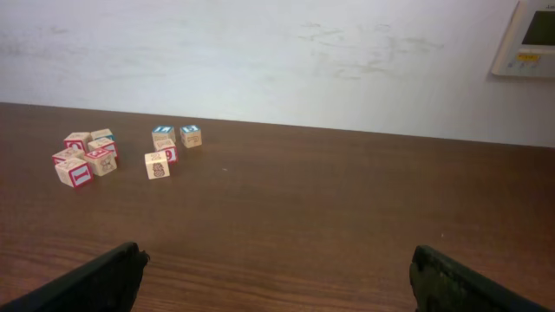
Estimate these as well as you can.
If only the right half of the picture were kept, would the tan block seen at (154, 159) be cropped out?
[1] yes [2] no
1
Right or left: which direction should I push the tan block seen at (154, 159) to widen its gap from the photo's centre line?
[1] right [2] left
2
